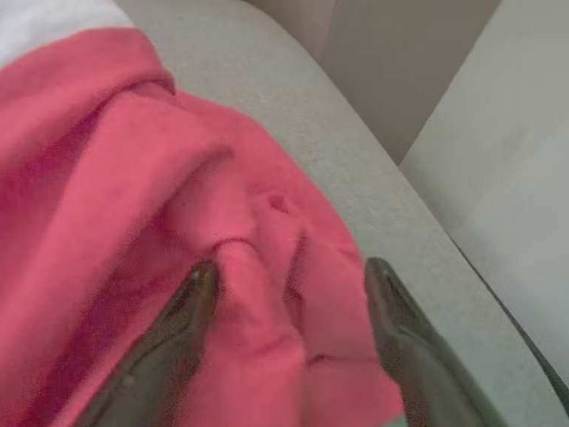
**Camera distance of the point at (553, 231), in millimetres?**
approximately 437 millimetres

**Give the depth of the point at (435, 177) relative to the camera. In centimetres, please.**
approximately 57.5 centimetres

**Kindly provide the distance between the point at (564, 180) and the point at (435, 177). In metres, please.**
approximately 0.175 metres

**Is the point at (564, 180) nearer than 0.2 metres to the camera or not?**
no

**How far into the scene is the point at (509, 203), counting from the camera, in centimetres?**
approximately 48.1 centimetres

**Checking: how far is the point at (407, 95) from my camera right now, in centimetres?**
approximately 49.0 centimetres

